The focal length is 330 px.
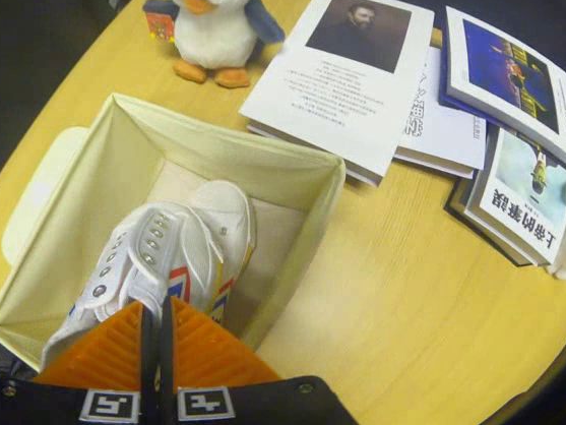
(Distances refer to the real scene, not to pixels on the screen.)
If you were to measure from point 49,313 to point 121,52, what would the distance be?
1.511ft

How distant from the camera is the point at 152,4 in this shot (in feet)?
1.040

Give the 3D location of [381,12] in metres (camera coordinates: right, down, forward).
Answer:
(0.159, -0.280, 0.355)

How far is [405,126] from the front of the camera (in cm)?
34.6

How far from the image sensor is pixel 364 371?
0.353m

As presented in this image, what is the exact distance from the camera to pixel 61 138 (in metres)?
0.395

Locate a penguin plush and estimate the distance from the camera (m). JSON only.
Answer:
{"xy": [213, 10], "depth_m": 0.278}

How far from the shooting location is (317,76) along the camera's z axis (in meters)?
0.338

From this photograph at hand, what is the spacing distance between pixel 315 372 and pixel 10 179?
538 mm

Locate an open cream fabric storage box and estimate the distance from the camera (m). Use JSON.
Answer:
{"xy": [66, 229], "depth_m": 0.241}

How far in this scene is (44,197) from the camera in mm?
380

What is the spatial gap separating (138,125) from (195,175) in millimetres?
116

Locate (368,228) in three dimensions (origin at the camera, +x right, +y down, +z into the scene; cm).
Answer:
(10.0, 2.2, 37.9)

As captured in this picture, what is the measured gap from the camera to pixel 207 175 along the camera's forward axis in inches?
14.18

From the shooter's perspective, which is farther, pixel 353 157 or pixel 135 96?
pixel 135 96

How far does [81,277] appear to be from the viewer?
0.304 metres

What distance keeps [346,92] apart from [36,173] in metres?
0.440

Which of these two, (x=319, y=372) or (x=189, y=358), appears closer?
(x=189, y=358)

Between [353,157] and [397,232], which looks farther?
[397,232]

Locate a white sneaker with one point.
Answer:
(147,259)
